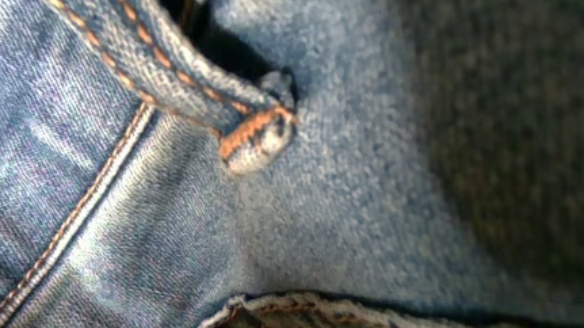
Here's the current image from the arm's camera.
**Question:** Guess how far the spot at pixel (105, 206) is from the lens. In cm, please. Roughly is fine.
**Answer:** 10 cm

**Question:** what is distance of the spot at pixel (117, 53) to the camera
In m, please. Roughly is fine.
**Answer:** 0.09 m

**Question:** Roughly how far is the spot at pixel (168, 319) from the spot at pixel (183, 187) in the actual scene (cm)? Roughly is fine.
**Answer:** 3 cm

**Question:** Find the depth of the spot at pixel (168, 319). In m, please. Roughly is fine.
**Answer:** 0.10 m

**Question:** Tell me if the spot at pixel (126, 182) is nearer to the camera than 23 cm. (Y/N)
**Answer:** Y

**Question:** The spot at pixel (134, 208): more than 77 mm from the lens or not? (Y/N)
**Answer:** Y

